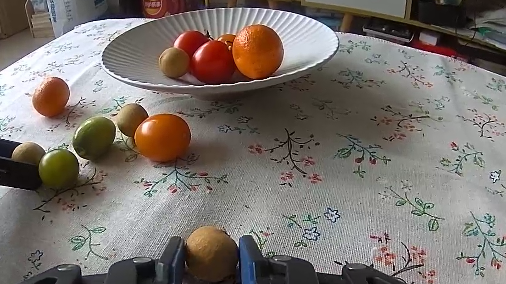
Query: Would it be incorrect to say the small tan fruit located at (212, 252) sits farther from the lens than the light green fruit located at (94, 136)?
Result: yes
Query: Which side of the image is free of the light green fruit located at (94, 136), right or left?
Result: right
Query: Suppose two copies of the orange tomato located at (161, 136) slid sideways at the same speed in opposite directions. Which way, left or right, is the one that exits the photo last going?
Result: right
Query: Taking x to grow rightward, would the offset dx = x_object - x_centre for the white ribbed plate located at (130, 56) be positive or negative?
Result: negative
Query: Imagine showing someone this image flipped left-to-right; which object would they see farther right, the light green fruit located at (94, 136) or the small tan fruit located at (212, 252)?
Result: the light green fruit
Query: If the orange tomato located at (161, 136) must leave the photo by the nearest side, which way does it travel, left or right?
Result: left
